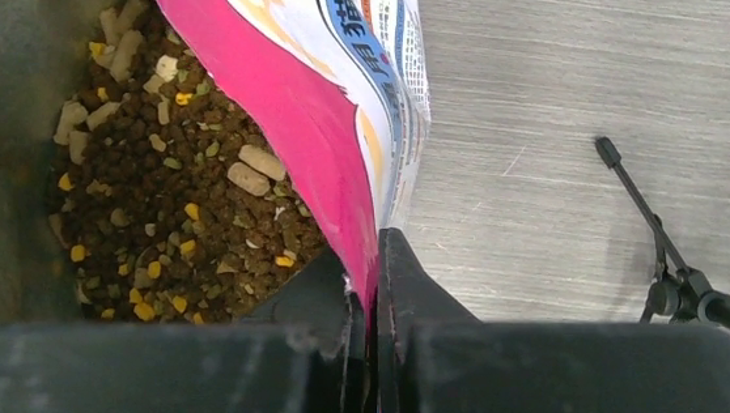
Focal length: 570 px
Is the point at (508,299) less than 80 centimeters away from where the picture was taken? Yes.
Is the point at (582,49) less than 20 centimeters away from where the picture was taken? No.
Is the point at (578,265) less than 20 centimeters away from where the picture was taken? No.
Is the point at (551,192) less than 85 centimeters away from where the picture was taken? Yes.
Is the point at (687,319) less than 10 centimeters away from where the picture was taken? No.
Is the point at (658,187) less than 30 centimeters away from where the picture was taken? No.
